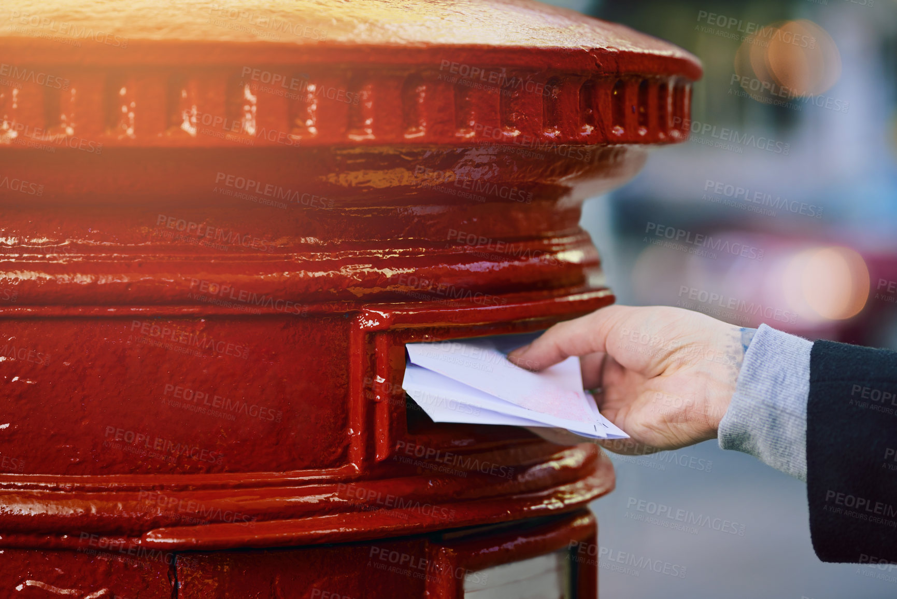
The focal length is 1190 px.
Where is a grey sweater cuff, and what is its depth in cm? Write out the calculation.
Location: (770, 401)
Edge pixels: (767, 462), (776, 331)
Span in pixels = √((776 - 767)² + (462 - 331)²) = 131 px
Real span ≈ 9.2 cm
Depth = focal length · real span / span in pixels = 1190 · 9.2 / 131 = 83.6 cm
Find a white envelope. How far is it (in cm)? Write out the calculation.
Location: (500, 388)
Edge pixels: (407, 364), (626, 434)
Span in pixels = √((626 - 407)² + (434 - 364)²) = 230 px
Real span ≈ 15.2 cm
Depth = focal length · real span / span in pixels = 1190 · 15.2 / 230 = 78.6 cm
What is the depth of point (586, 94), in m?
0.772
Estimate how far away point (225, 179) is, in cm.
72.5
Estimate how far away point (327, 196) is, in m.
0.750
